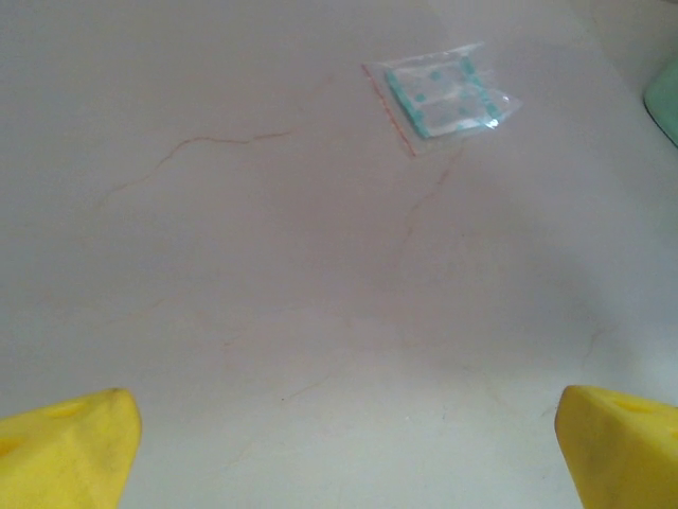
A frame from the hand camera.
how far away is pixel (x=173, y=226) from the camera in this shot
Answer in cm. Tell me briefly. I'd say 23.9 cm.
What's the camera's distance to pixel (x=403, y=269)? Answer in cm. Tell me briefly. About 27.8 cm.
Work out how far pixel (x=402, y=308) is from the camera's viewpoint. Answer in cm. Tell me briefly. Roughly 26.8 cm from the viewpoint.
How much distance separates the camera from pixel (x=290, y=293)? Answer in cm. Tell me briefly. Looks like 24.7 cm.
